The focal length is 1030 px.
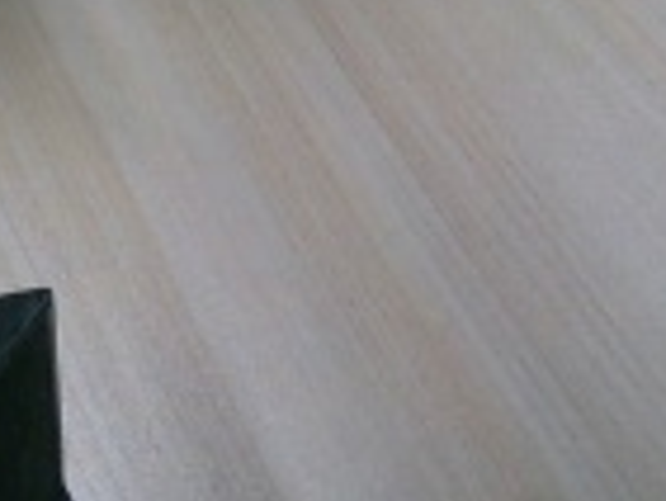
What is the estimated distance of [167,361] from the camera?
0.149m

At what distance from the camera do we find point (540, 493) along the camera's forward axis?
13.4 cm

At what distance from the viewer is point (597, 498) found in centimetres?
13.3

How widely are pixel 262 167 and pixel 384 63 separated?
29 mm

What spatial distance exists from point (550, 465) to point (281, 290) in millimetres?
47

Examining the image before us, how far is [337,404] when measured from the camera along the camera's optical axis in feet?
0.470

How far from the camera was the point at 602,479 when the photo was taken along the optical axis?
0.440ft

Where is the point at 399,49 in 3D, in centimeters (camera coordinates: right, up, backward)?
(1.1, 3.4, -17.7)

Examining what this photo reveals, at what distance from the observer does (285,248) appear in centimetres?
15.8

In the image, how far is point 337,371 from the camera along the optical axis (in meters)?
0.146

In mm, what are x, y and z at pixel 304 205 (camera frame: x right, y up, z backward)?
(-4, 7, -161)

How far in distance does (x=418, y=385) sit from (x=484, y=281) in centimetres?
1.9

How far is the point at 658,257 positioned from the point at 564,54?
4.1cm

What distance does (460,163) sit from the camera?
16.3 cm

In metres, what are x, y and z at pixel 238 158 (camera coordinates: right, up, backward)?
(-0.015, 0.015, -0.168)

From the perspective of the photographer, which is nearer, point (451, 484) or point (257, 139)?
point (451, 484)

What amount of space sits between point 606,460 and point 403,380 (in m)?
0.029

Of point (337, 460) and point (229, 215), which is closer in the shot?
point (337, 460)

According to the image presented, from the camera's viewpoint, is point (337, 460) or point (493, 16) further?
point (493, 16)

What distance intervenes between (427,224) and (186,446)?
4.9 cm

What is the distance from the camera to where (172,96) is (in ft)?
0.578
